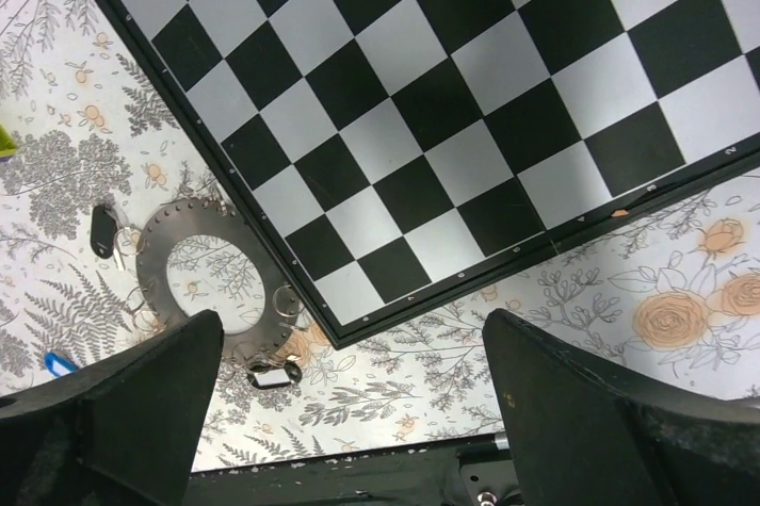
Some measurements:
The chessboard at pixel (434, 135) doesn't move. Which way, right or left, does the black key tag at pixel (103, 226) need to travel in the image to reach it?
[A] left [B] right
[B] right

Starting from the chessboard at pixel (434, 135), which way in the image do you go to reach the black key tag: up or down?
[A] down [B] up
[A] down

